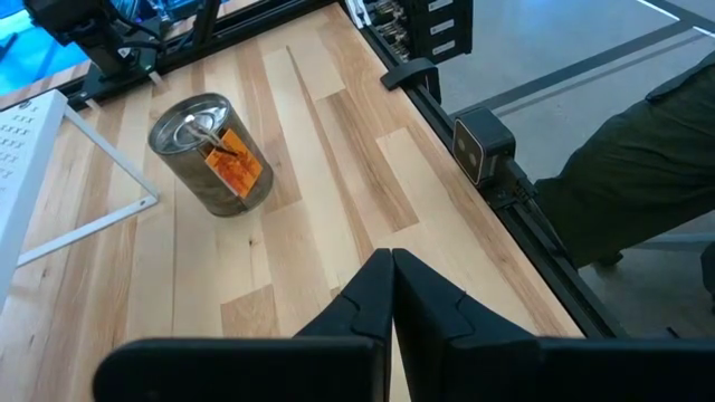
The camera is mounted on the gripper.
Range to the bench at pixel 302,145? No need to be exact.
40 centimeters.
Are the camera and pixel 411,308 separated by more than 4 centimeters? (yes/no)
Yes.
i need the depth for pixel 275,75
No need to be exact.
51 centimeters.
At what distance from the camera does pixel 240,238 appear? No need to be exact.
35 centimeters.
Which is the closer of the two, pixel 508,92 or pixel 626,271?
Pixel 626,271.
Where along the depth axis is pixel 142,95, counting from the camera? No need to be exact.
58 centimeters.
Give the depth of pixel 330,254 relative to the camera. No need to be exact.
31 centimeters.
